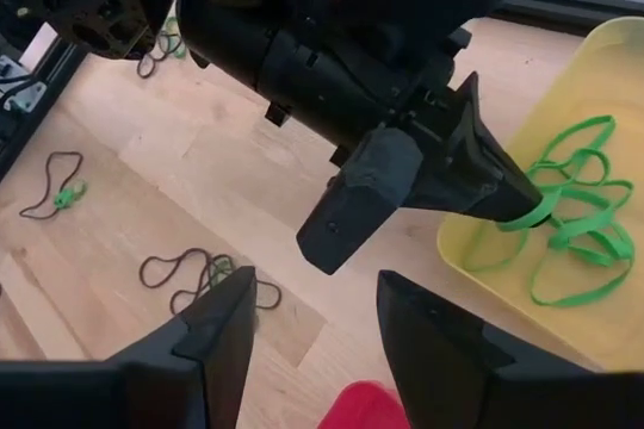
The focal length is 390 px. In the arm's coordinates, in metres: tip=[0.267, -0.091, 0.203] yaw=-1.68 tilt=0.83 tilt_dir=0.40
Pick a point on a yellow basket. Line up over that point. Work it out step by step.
Yellow basket: at (608, 84)
Where the gripper would land: (430, 326)
Error right in the image ≈ 0.141 m
Error up in the image ≈ 0.160 m
Image right, in the arm's axes = (cos(yaw), sin(yaw)) = (cos(-1.68), sin(-1.68)) = (-0.109, -0.994)
Image up, in the arm's axes = (-sin(yaw), cos(yaw)) = (0.994, -0.109)
Move = error right × image right + error up × image up = 0.141 × (-0.109, -0.994) + 0.160 × (0.994, -0.109) = (0.144, -0.158) m
Goal = tip + move = (0.267, -0.091) + (0.144, -0.158) = (0.411, -0.249) m
Distance to move = √(0.144² + (-0.158)²) = 0.214 m
Lined up to begin with (within 0.02 m)? 0.214 ≥ 0.02, so no
